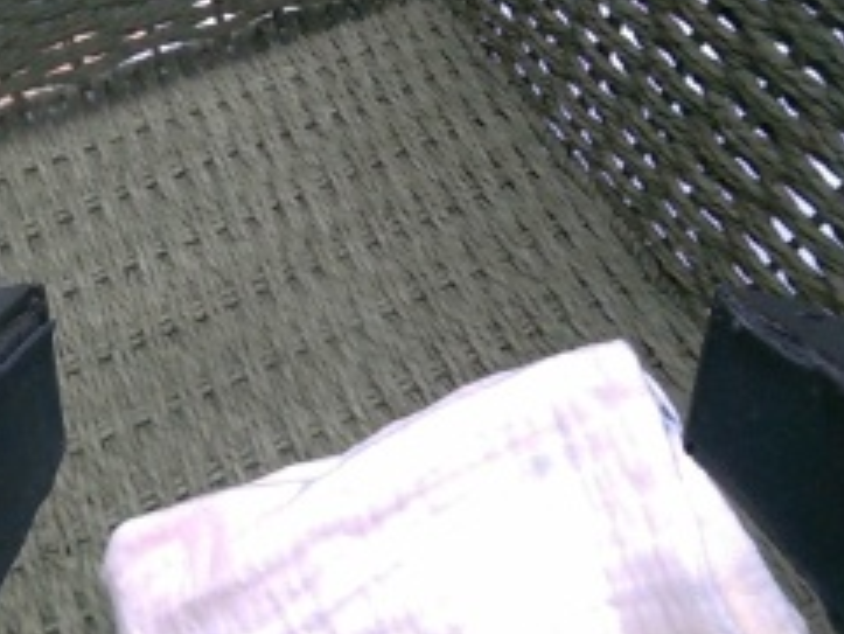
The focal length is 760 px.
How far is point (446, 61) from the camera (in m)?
0.280
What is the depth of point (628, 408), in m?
0.169
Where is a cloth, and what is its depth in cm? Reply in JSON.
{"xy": [481, 593], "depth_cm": 16.3}
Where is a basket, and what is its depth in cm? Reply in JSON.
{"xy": [365, 159], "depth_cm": 26.0}
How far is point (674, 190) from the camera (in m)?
0.210
